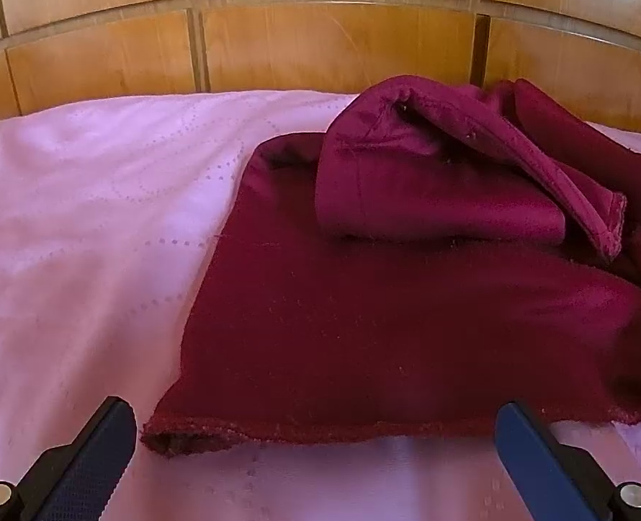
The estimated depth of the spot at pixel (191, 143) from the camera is 16.3 inches.
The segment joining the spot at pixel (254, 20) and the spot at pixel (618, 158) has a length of 18.8 inches.
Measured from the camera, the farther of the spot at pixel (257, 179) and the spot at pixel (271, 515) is the spot at pixel (257, 179).
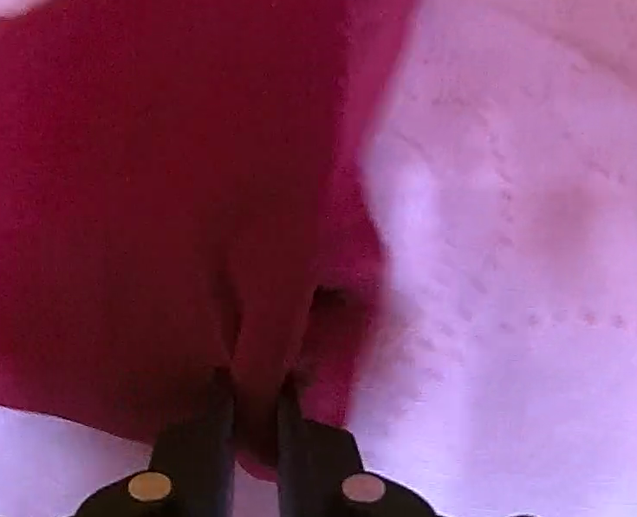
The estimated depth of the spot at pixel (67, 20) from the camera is 9.7 inches.
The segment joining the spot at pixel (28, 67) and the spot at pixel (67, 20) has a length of 1.4 inches.
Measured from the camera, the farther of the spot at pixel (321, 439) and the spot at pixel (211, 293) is the spot at pixel (211, 293).
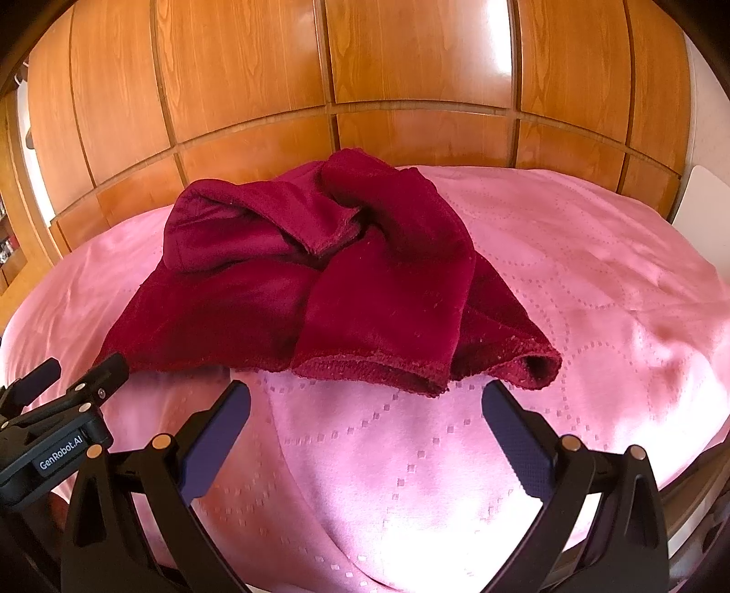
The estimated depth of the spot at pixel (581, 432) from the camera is 5.6 inches.
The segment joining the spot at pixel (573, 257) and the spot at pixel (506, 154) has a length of 14.8 inches.
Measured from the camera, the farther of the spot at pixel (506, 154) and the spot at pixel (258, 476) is the spot at pixel (506, 154).
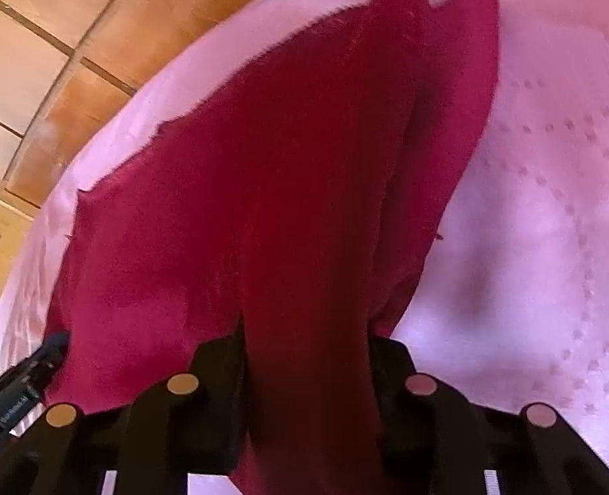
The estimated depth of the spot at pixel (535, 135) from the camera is 5.0 inches.
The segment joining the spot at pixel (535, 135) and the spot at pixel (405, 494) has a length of 4.8 inches.
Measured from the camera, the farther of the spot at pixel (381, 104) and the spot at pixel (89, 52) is the spot at pixel (89, 52).
